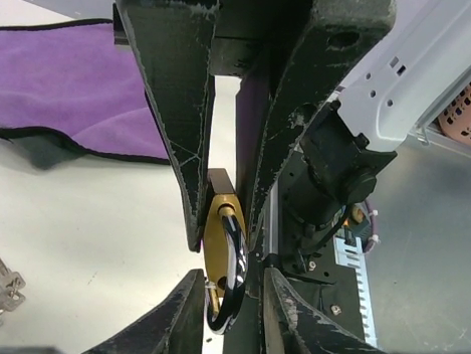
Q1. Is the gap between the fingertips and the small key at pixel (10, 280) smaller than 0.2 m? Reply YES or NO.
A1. NO.

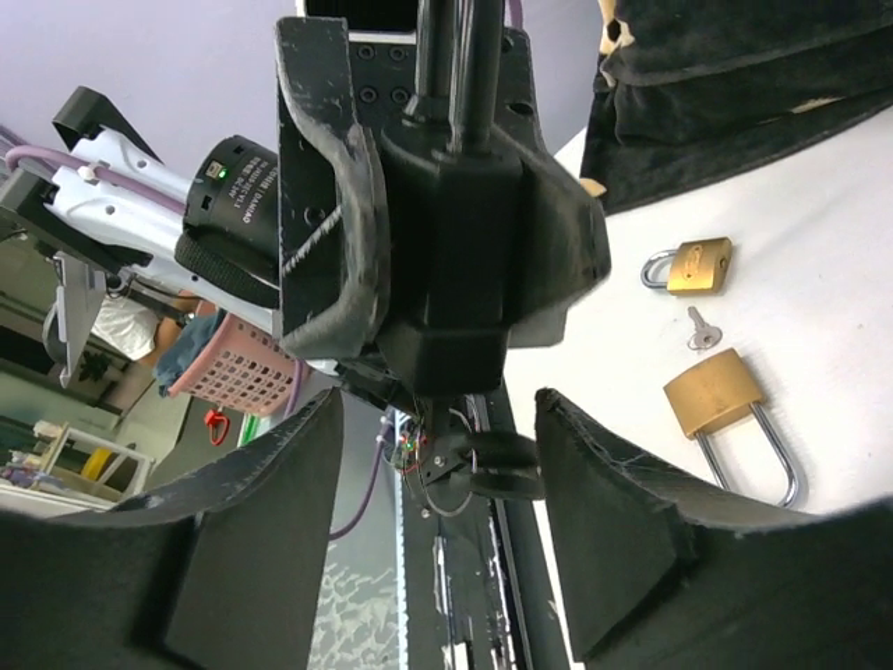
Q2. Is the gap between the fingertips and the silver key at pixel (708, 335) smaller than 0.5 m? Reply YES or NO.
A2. YES.

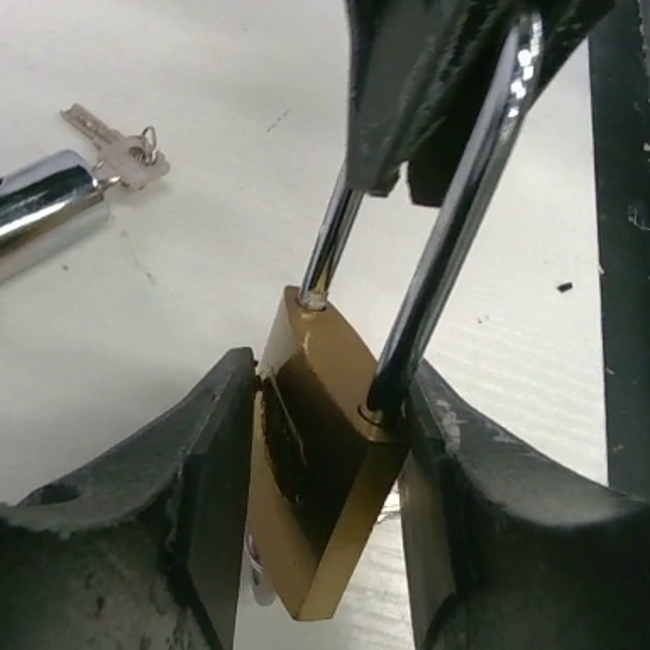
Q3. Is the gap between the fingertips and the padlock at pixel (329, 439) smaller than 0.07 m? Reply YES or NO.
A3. YES.

